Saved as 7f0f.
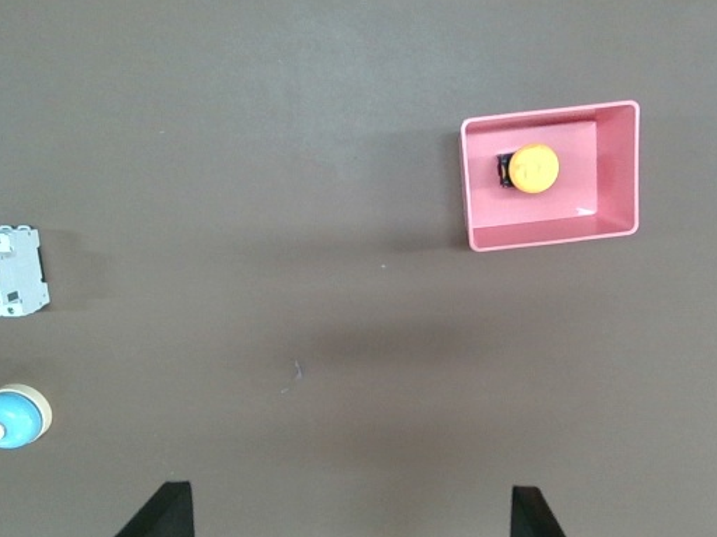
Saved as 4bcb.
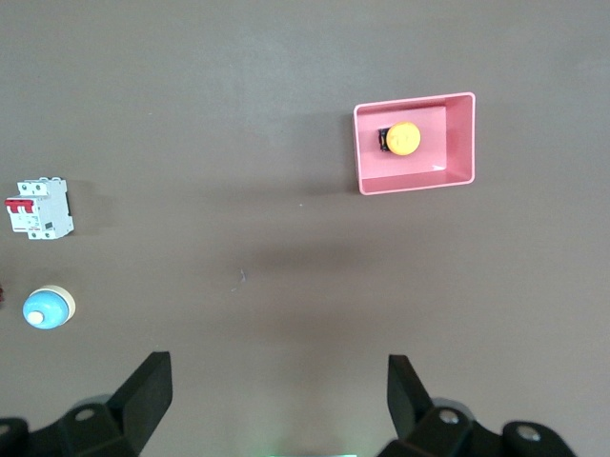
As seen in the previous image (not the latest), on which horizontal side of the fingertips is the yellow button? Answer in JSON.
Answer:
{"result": "right"}
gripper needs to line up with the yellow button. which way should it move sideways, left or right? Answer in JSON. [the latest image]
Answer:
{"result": "right"}
